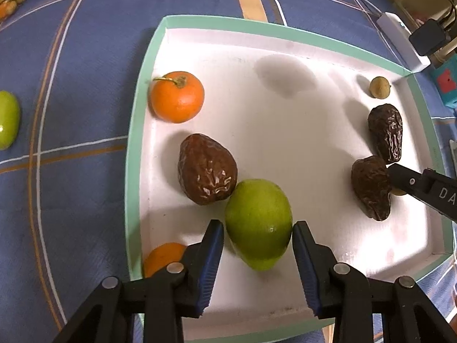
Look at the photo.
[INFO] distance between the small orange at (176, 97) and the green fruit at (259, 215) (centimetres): 8
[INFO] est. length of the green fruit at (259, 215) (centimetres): 5
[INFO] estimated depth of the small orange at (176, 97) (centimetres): 12
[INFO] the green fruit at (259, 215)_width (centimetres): 3
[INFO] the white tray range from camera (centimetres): 18
